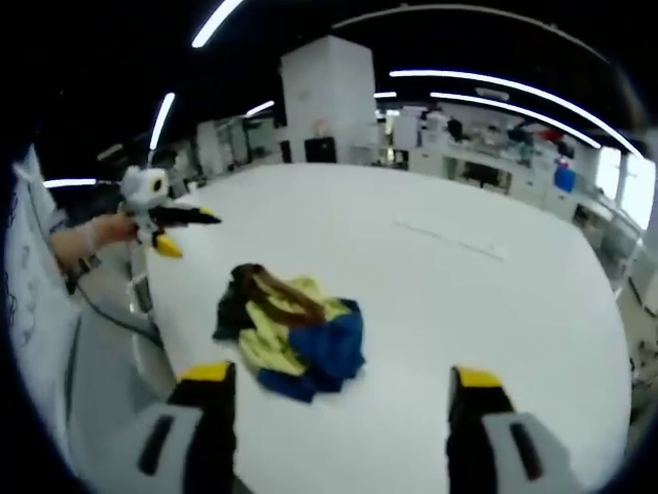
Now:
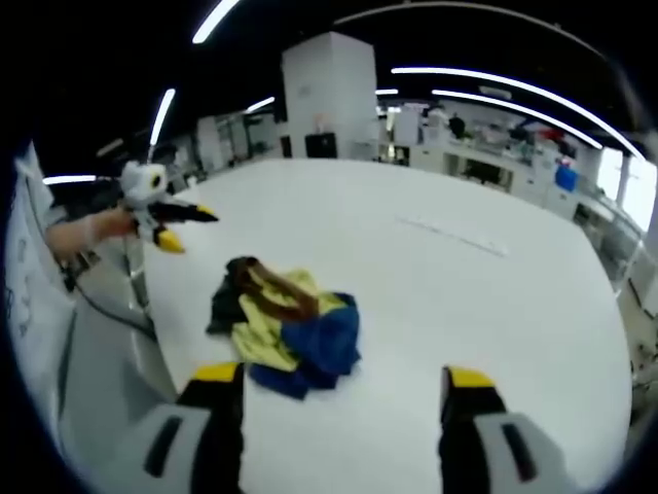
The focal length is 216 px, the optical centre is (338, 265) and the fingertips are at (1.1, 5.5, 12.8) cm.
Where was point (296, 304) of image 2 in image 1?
[302, 310]
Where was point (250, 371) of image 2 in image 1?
[257, 375]
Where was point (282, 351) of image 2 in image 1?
[289, 356]
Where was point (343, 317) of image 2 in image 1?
[348, 322]
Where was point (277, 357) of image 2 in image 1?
[284, 362]
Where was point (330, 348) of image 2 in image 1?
[337, 352]
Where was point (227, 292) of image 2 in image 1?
[233, 299]
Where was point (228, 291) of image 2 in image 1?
[234, 298]
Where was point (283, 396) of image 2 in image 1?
[290, 400]
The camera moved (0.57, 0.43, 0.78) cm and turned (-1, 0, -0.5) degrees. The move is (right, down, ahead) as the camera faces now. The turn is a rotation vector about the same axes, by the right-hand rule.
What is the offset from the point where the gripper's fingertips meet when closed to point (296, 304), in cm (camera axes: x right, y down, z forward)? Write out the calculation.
Match in image 1: (302, 310)
Lens distortion: small
Corrected for the turn = (302, 310) rotated by (1, 0, 0.5) degrees = (302, 306)
Shift in x = 302 - 296 = 6 px, too small to triangulate
Estimated depth ≈ 24.1 cm
Right of the camera = (x - centre x) × depth / focal length = (296 - 338) × 24.1 / 216 = -4.7 cm
Down from the camera = (y - centre y) × depth / focal length = (304 - 265) × 24.1 / 216 = 4.4 cm
Offset = (right, down, depth) - fingertips = (-4.7, 4.4, 24.1) - (1.1, 5.5, 12.8) = (-5.8, -1.1, 11.3) cm
If I closed now, would that point be between the fingertips? no
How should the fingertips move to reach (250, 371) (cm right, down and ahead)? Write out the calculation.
Match in image 1: (257, 375)
Lens distortion: too large to triangulate
Estimated depth ≈ 21.4 cm
Right of the camera ≈ -10.2 cm
Down from the camera ≈ 12.3 cm
Offset = (right, down, depth) - fingertips = (-10.2, 12.3, 21.4) - (1.1, 5.5, 12.8) = (-11.3, 6.8, 8.6) cm
If I closed now, would that point be between the fingertips? no
